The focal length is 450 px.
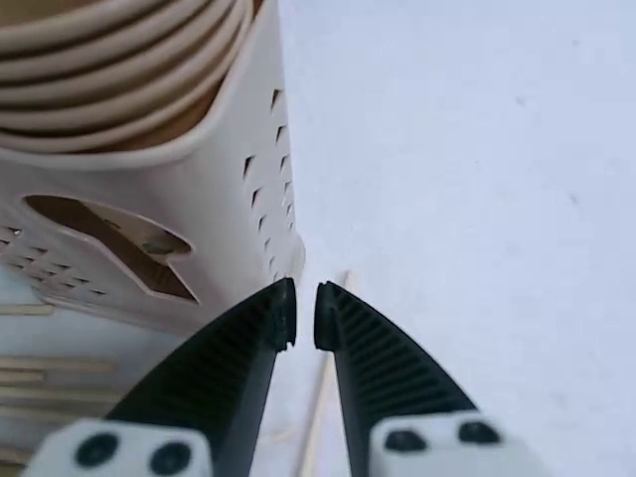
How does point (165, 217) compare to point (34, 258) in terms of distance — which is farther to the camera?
point (34, 258)

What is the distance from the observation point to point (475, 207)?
0.270m

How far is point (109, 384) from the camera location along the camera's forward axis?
0.227m

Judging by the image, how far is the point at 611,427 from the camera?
210mm

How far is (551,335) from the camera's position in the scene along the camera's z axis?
23.2 centimetres

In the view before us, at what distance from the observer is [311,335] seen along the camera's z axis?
0.236 m

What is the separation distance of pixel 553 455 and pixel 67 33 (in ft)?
0.782

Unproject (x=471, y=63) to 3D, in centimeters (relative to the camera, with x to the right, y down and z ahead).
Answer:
(10.6, -12.8, 32.8)

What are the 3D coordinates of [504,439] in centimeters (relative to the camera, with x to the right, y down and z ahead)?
(3.0, 3.4, 7.5)

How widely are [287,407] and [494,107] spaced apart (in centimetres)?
23.5

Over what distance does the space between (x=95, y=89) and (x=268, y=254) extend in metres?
0.099

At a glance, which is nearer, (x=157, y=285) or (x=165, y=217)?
(x=165, y=217)

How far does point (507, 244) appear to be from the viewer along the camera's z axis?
25.7 centimetres

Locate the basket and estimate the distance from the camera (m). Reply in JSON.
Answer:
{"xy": [234, 214], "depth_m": 0.129}

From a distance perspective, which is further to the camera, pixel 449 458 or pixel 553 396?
pixel 553 396

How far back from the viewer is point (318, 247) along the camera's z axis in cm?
26.0

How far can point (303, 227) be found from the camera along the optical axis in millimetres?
266

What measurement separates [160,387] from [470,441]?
0.197ft
